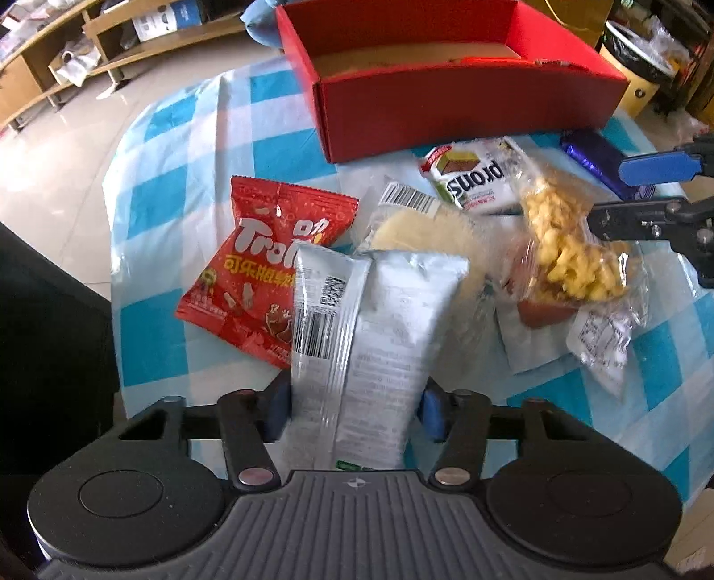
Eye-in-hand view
| silver snack packet (x, y) | column 375, row 330 |
| can see the blue-and-white checked tablecloth | Yes |
| estimated depth of the pale round cracker pack | 146 millimetres |
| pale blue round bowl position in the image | No pale blue round bowl visible |
